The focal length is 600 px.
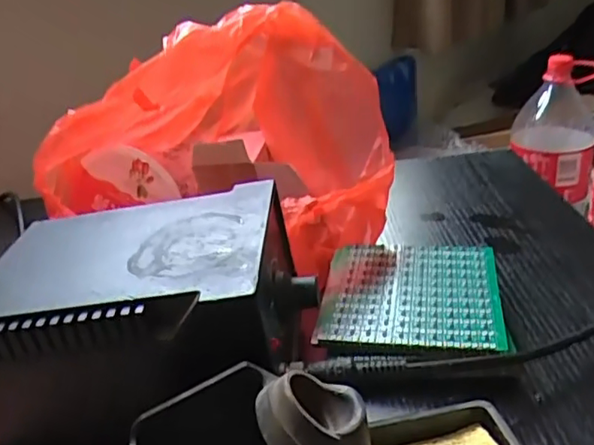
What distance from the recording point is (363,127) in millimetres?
568

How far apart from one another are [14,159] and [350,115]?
36.3 cm

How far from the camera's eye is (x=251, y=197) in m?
0.301

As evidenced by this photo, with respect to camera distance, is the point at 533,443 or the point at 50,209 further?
the point at 50,209

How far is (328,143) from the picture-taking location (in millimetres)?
564

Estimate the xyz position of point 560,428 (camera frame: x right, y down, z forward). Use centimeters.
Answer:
(12.1, 9.5, 27.4)

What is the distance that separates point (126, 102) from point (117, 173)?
59 millimetres

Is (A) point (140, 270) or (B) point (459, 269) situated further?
(B) point (459, 269)

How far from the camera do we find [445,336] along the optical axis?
30.5cm

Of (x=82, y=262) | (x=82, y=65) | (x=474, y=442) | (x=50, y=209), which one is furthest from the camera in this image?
(x=82, y=65)

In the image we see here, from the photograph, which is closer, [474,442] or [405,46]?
[474,442]

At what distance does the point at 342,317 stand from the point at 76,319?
0.146m

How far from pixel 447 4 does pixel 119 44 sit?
0.645 m

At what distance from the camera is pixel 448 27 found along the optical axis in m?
1.018

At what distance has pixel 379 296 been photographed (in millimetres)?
344

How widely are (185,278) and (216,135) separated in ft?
0.974

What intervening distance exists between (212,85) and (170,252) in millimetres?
209

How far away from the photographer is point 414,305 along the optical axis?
0.330 metres

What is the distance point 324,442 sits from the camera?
0.620 feet

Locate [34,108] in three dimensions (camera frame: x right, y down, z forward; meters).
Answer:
(-0.252, -0.110, 0.573)

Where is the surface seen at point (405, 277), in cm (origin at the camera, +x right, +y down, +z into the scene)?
(6.5, 3.3, 35.5)

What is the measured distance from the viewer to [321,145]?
0.563 m

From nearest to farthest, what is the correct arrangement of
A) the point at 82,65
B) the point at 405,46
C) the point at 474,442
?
the point at 474,442
the point at 82,65
the point at 405,46
